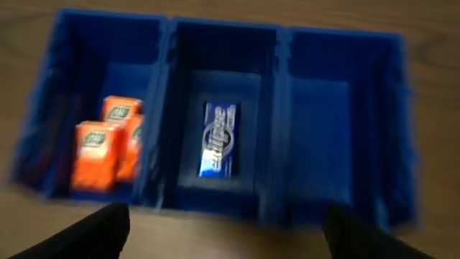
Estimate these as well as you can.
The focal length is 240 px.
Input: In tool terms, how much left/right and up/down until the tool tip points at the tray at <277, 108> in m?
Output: 0.036 m to the right, 0.002 m up
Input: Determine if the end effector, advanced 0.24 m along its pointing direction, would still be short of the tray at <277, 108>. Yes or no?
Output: No
